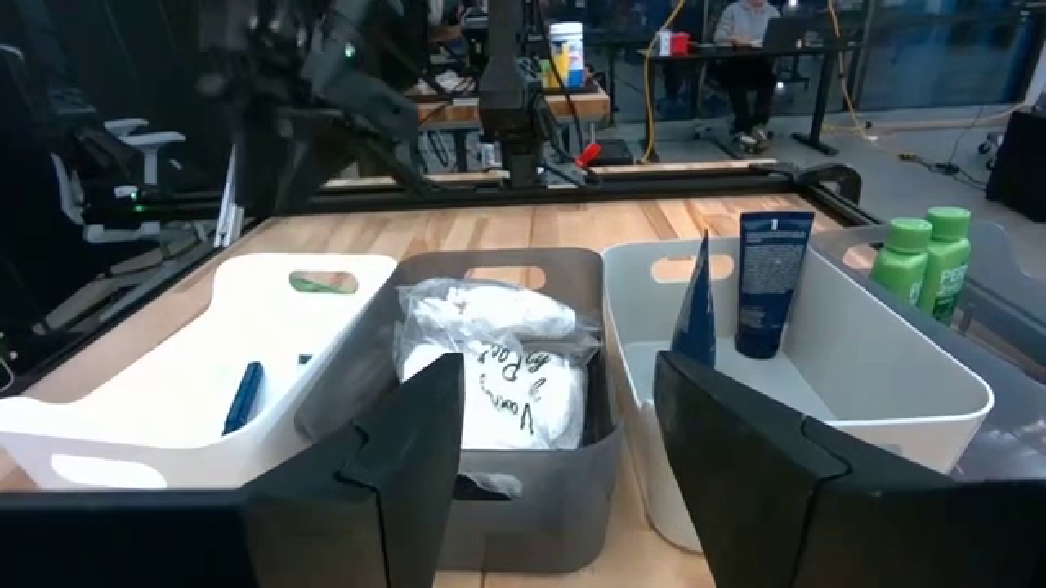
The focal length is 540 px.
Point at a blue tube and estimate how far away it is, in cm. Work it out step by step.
Location: (775, 231)
Opposite edges: (768, 357), (777, 210)
Size in pixels = √((777 - 768)² + (357 - 210)²) = 147 px
Actual size ≈ 10.1 cm
Depth = focal length × actual size / size in pixels = 540 × 10.1 / 147 = 37.1 cm
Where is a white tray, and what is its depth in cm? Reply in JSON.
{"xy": [858, 373], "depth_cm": 29.7}
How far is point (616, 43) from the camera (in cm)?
392.3
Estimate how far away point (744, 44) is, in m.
3.482
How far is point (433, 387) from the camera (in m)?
0.088
